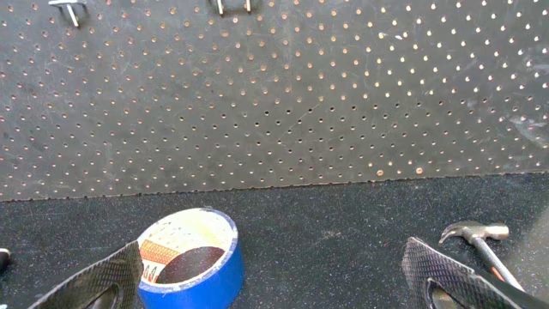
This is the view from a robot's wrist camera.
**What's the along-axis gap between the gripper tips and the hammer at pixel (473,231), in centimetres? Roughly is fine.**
13

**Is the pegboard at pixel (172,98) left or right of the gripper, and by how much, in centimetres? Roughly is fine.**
12 left

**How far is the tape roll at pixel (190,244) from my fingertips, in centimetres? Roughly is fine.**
21

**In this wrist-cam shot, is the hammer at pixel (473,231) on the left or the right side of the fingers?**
right

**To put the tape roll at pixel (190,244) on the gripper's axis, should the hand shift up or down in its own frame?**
down

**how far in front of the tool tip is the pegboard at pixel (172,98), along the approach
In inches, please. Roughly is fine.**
10

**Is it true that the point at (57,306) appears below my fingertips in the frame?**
yes

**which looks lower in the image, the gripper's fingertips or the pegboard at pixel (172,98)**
the gripper's fingertips

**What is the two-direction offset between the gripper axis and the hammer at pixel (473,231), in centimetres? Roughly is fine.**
19 right / 11 down

